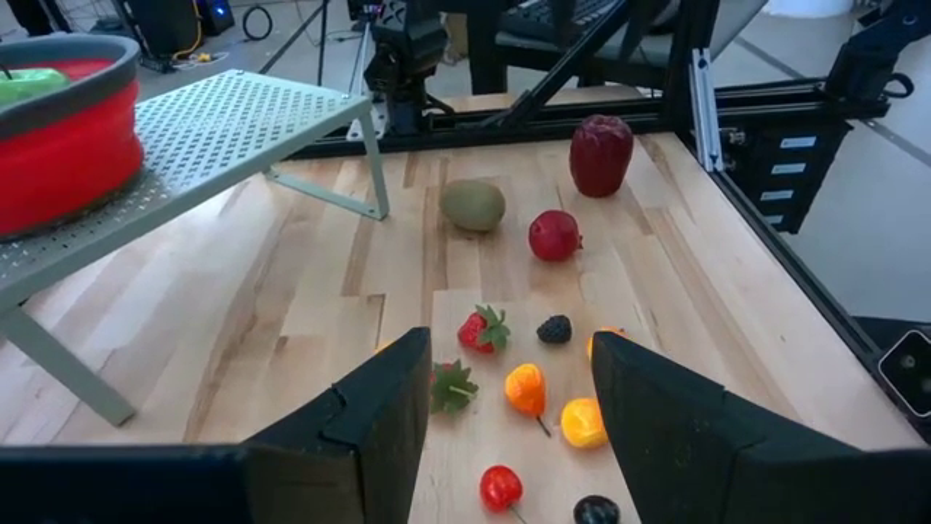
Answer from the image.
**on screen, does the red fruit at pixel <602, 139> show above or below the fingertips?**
above

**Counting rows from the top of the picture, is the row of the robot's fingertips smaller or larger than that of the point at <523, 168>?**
larger

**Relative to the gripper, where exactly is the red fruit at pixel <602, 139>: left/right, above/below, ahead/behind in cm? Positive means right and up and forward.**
(12.5, 1.4, 40.1)

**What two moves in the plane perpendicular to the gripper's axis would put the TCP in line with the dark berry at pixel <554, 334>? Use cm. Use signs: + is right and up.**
(5.5, -11.9)

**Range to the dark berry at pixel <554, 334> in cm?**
36.5

